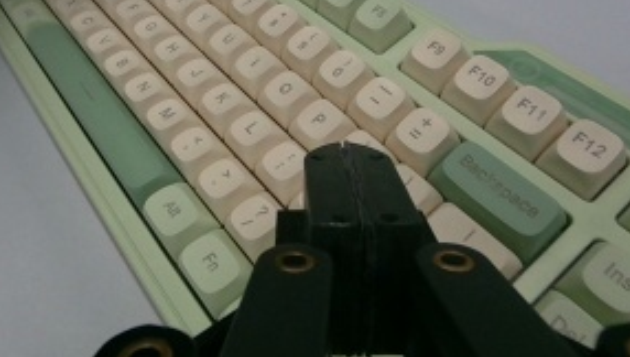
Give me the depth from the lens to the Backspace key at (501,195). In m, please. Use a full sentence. The depth of the Backspace key at (501,195) is 0.135 meters.
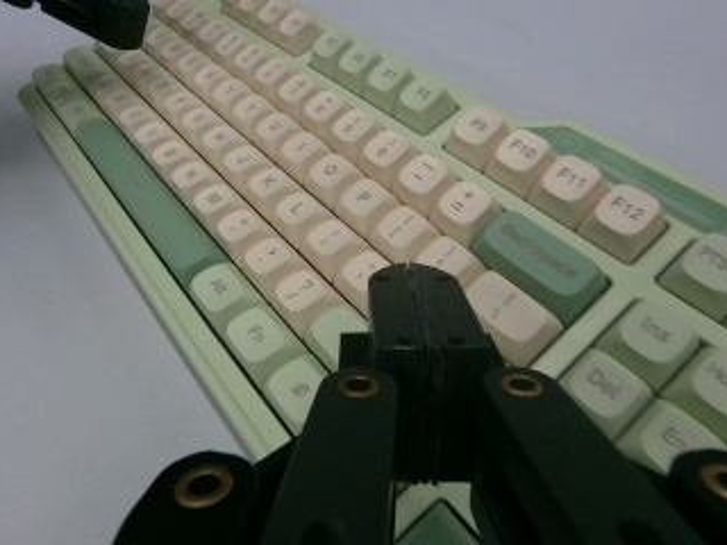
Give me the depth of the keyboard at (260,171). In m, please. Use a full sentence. The depth of the keyboard at (260,171) is 0.187 meters.
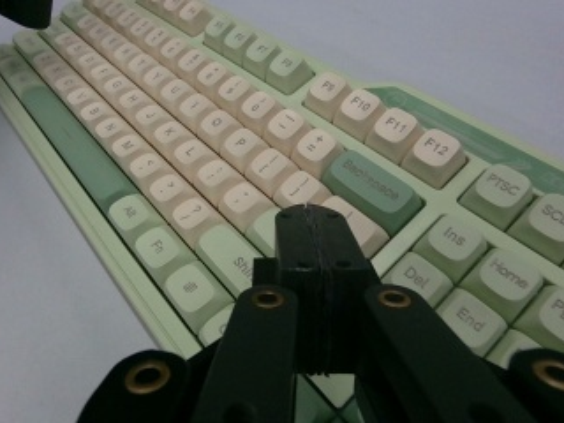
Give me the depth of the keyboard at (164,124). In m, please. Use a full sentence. The depth of the keyboard at (164,124) is 0.185 meters.
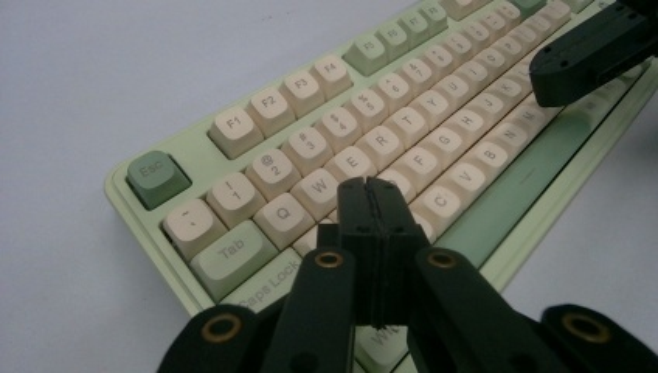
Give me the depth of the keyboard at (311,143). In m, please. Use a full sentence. The depth of the keyboard at (311,143) is 0.146 meters.
